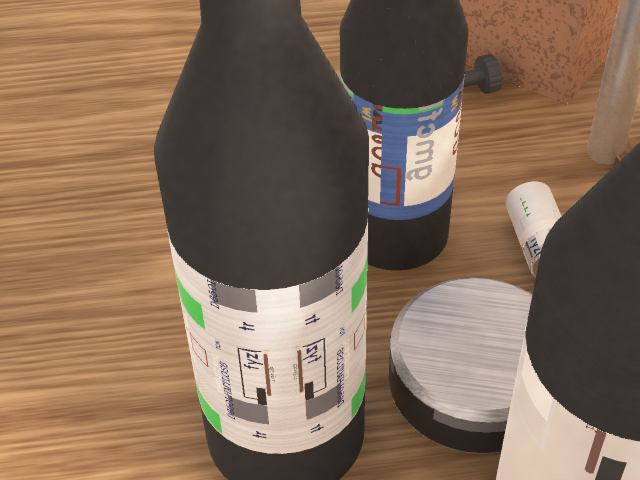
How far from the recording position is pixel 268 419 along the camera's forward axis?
1.446 feet

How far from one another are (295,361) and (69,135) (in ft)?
1.012

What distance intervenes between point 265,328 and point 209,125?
88 millimetres

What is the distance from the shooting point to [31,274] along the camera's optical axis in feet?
1.920

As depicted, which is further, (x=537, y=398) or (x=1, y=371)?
(x=1, y=371)

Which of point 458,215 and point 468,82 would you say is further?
point 468,82

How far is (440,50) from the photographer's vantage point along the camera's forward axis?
0.479m

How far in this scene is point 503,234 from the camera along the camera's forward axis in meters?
0.598

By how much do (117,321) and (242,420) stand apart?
5.55 inches

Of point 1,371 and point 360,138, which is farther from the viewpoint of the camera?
point 1,371

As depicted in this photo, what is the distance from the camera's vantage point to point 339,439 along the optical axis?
47.1 cm

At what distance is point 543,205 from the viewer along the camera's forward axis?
1.890 ft

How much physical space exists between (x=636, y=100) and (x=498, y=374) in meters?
0.203

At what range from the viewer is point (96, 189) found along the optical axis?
62.9 cm

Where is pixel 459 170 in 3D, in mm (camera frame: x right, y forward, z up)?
(82, 633, 41)

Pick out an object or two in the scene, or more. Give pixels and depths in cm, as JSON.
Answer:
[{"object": "can", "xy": [459, 361], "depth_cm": 49.7}]

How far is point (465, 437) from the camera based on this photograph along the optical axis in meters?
0.490

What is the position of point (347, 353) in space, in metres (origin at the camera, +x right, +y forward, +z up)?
(0.011, 0.431, -0.046)
